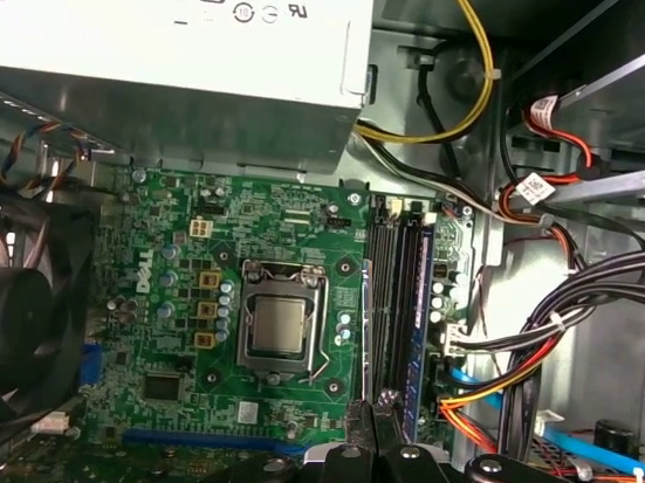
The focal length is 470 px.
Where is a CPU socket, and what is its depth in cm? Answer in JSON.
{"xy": [282, 309], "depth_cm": 28.2}
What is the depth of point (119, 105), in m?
0.17
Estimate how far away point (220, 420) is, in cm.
28.5
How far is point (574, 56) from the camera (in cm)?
23.3
